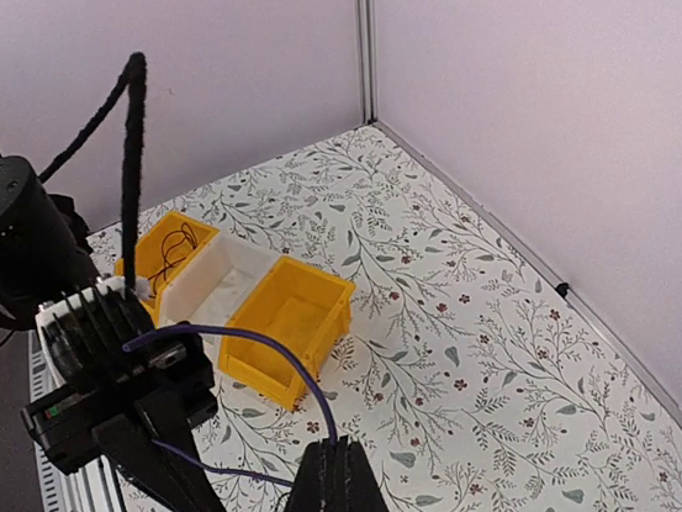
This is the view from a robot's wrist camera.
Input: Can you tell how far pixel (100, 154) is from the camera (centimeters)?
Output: Roughly 74.6 centimeters.
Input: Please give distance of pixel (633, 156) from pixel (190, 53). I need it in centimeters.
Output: That's roughly 76.0 centimeters.
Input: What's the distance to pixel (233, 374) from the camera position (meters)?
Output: Roughly 0.528 meters from the viewpoint.
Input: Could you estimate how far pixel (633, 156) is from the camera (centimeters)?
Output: It's roughly 42.8 centimeters from the lens.
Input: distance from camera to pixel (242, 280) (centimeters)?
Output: 66.9 centimeters from the camera.
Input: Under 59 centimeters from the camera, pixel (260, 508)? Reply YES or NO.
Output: YES
